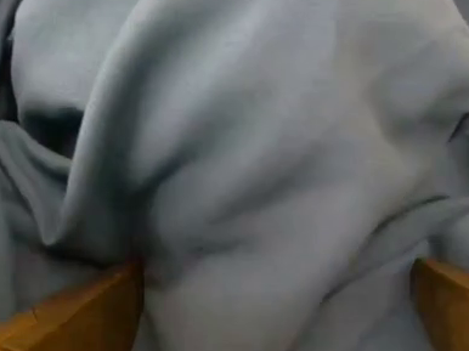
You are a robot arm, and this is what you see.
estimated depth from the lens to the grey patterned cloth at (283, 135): 82 mm.
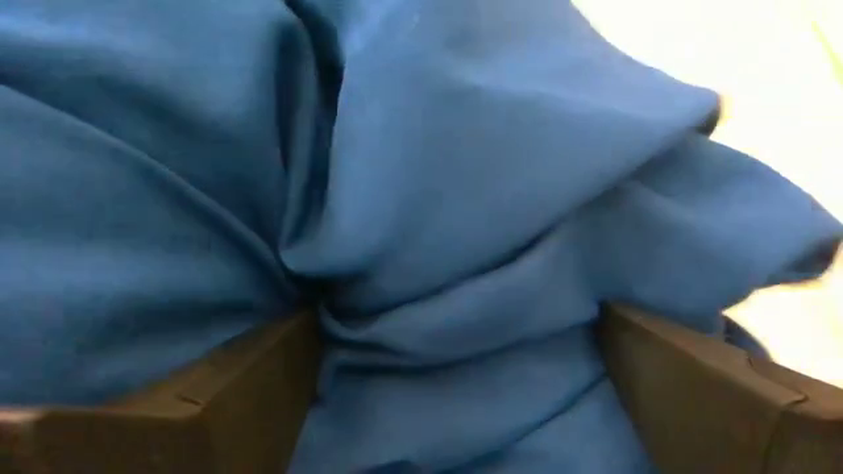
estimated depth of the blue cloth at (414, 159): 89 mm.
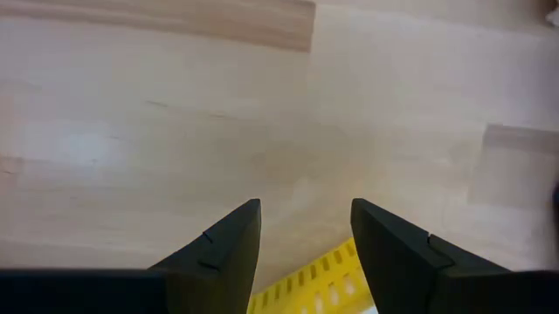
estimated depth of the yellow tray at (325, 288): 135 mm.
